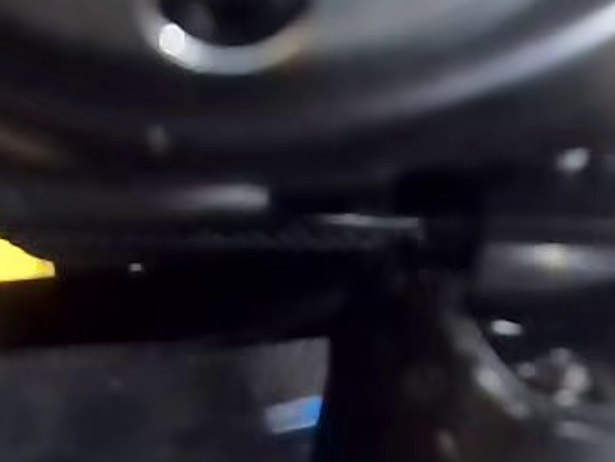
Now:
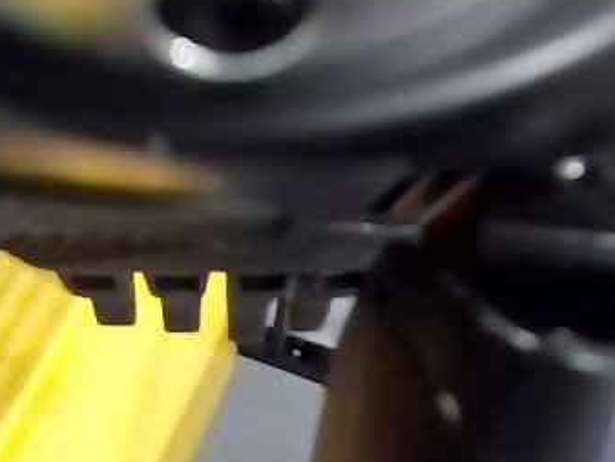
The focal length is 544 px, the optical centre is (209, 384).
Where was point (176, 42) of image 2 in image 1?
moved
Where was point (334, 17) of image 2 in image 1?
moved
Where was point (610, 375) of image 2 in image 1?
moved
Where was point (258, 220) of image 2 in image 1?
on the gripper
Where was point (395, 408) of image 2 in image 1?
on the gripper
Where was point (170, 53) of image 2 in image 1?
moved
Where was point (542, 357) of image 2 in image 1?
on the gripper
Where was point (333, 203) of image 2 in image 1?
on the gripper
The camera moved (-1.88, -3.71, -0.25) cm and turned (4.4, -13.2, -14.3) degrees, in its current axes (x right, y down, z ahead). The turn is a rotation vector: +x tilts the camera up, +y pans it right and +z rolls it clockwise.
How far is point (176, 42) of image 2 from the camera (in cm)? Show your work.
Same point in image 1: it moved, so can't triangulate
Depth ≈ 4.8 cm
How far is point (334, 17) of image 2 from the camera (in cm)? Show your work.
Same point in image 1: it moved, so can't triangulate
Depth ≈ 4.6 cm
